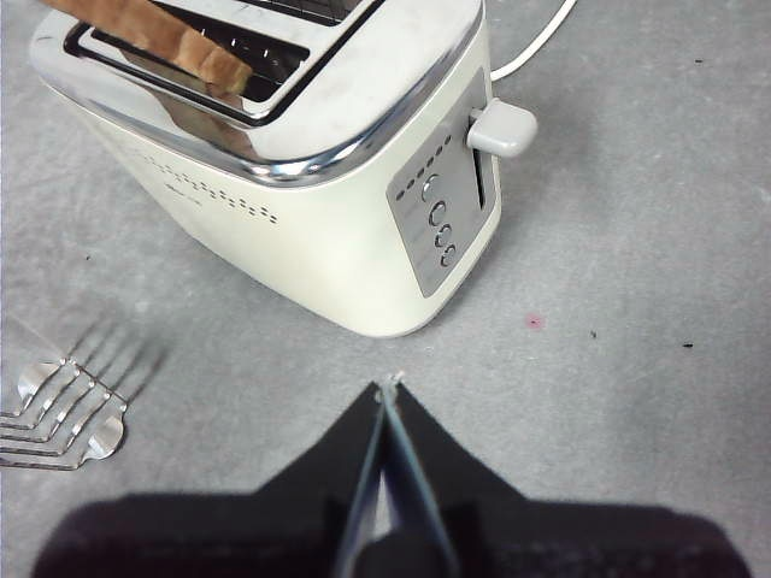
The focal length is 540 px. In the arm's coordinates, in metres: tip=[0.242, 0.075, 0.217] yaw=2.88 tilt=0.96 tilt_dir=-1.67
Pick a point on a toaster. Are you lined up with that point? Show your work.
Toaster: at (341, 180)
Where the gripper would land if it went straight down: (471, 533)
Gap right in the image ~ -0.031 m
Gap up in the image ~ 0.109 m
Image right, in the arm's axes = (cos(yaw), sin(yaw)) = (cos(2.88), sin(2.88)) = (-0.966, 0.259)
Image up, in the arm's axes = (-sin(yaw), cos(yaw)) = (-0.259, -0.966)
Move = gap right * image right + gap up * image up = -0.031 * (-0.966, 0.259) + 0.109 * (-0.259, -0.966) = (0.002, -0.113) m
Target = tip + move = (0.242, 0.075) + (0.002, -0.113) = (0.244, -0.038) m
Length of the move = sqrt(0.002**2 + (-0.113)**2) = 0.113 m
Lined up (within 0.02 m)? 0.113 >= 0.02, so no
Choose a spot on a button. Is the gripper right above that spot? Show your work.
Button: at (440, 210)
Where the gripper would land if it went straight down: (471, 533)
Gap right in the image ~ 0.003 m
Gap up in the image ~ 0.140 m
Image right, in the arm's axes = (cos(yaw), sin(yaw)) = (cos(2.88), sin(2.88)) = (-0.966, 0.259)
Image up, in the arm's axes = (-sin(yaw), cos(yaw)) = (-0.259, -0.966)
Move = gap right * image right + gap up * image up = 0.003 * (-0.966, 0.259) + 0.140 * (-0.259, -0.966) = (-0.039, -0.134) m
Target = tip + move = (0.242, 0.075) + (-0.039, -0.134) = (0.203, -0.059) m
Length of the move = sqrt((-0.039)**2 + (-0.134)**2) = 0.140 m
Lined up (within 0.02 m)? 0.140 >= 0.02, so no
